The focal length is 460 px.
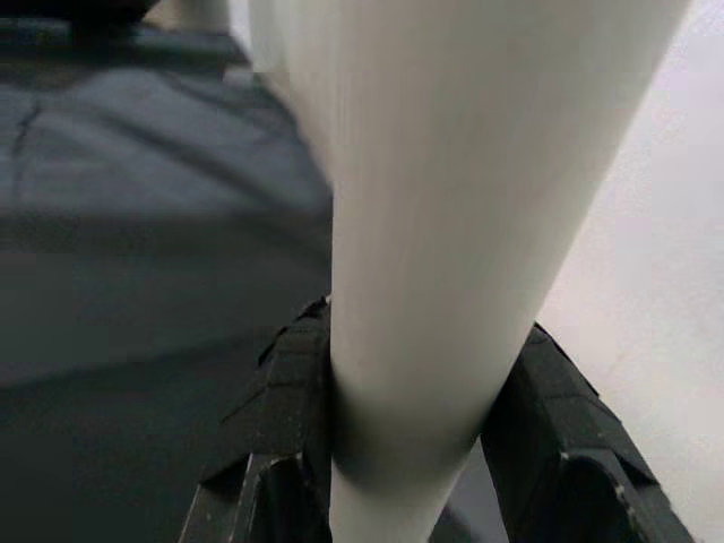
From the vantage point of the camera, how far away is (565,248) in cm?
5.6

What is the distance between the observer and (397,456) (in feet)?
0.242

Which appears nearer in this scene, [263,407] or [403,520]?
[263,407]

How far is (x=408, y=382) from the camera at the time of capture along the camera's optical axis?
6.2cm

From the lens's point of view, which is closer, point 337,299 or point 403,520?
point 337,299

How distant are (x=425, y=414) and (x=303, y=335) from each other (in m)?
0.024

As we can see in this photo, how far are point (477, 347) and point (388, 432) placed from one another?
0.022 metres

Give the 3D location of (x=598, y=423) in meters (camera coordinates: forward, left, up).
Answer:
(0.062, -0.032, -0.021)

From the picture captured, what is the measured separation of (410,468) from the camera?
7.6 centimetres

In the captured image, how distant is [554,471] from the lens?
2.37 inches

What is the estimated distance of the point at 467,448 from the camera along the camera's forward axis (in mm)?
81

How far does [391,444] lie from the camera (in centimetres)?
7.2

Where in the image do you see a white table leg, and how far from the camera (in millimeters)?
[453, 225], 50 millimeters

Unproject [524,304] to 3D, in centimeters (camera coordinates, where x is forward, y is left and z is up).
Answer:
(5.7, -2.0, -0.5)

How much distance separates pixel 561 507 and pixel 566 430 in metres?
0.011

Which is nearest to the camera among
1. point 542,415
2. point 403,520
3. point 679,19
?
point 679,19

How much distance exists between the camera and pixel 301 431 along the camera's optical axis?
60 mm
